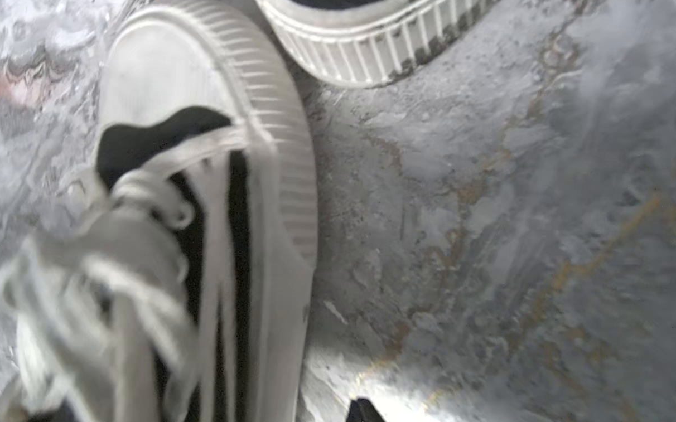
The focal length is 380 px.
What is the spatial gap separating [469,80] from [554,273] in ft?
0.20

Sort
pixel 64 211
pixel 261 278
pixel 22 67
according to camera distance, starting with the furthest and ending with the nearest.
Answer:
1. pixel 22 67
2. pixel 64 211
3. pixel 261 278

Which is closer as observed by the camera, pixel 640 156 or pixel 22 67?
pixel 640 156

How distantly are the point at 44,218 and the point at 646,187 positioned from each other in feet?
0.92

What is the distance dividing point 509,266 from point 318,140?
0.08m

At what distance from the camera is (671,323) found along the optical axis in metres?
0.12

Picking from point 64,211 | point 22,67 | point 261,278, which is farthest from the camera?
point 22,67

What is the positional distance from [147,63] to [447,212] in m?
0.12

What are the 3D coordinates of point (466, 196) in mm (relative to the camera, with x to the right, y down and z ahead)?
(40, -5, 136)

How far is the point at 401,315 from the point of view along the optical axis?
13.9 cm

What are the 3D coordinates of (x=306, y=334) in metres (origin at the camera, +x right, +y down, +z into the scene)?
(-0.014, 0.045, 0.148)

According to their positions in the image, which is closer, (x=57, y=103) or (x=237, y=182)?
(x=237, y=182)

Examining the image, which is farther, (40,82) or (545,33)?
(40,82)

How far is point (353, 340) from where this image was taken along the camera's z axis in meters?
0.14

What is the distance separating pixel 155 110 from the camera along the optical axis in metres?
0.13

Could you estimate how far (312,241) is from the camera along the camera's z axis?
14.0 centimetres

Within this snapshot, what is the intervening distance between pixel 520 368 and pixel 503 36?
98mm

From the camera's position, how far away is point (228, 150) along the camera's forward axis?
0.395 ft

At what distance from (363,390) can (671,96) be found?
0.400 ft

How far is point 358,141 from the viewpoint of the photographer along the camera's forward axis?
14.7 centimetres

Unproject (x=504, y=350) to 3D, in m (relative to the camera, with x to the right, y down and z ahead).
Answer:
(0.050, 0.040, 0.130)

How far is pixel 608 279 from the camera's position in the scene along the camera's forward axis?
0.12 meters

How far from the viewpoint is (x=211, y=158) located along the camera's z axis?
118 mm
